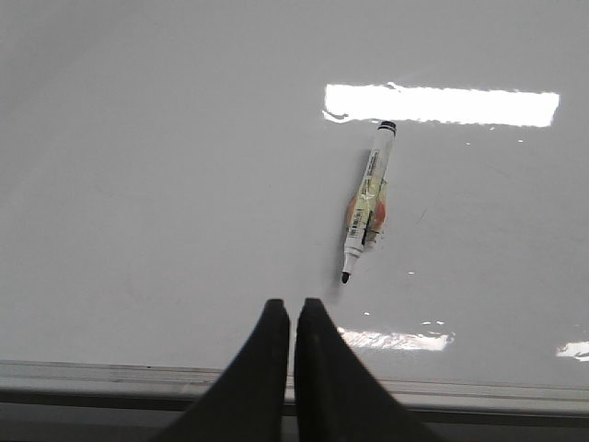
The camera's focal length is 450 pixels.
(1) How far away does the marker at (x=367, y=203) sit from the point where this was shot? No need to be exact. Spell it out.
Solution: thirty-five centimetres
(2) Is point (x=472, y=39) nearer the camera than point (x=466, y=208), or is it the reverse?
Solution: point (x=466, y=208)
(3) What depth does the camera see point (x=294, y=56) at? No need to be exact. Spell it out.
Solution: forty-two centimetres
